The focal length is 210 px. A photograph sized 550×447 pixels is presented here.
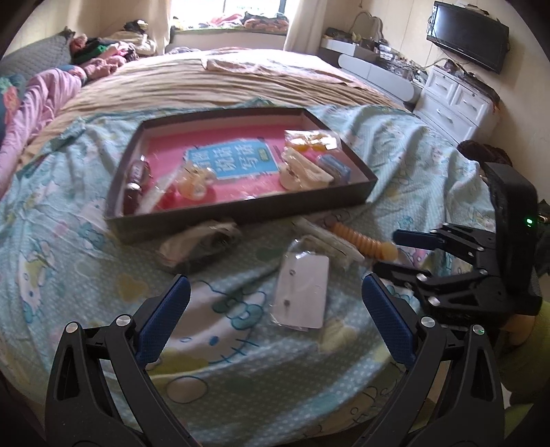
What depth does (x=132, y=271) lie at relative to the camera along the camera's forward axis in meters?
0.157

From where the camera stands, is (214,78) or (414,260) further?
(214,78)

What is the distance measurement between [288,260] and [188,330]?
0.100 m

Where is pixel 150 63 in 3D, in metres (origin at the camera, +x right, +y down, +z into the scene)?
(-0.785, -0.990, 0.885)

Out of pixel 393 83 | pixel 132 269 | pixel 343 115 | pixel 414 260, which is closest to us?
pixel 132 269

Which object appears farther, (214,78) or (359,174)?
(214,78)

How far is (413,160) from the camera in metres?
0.375

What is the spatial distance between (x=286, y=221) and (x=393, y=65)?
7.386 ft

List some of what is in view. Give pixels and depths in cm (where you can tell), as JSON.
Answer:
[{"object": "white packet", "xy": [330, 241], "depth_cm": 18.5}, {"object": "dark shallow box", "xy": [248, 210], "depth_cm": 19.3}, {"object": "orange coiled bracelet", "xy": [361, 241]}, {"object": "wall television", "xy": [468, 38]}, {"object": "white earring card", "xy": [303, 292], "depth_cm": 15.8}, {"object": "white dresser", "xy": [454, 103]}]

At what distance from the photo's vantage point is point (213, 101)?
1.441 ft

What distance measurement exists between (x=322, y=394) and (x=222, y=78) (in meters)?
0.788

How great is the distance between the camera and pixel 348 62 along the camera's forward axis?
1689 mm

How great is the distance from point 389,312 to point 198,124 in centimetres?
36.5

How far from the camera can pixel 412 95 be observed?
113.6 cm

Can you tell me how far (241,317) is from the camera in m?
0.145

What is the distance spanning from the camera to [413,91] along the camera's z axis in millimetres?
1110

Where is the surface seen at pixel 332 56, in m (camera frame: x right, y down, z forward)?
(0.694, -1.964, 1.928)

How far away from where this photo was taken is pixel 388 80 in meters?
1.319
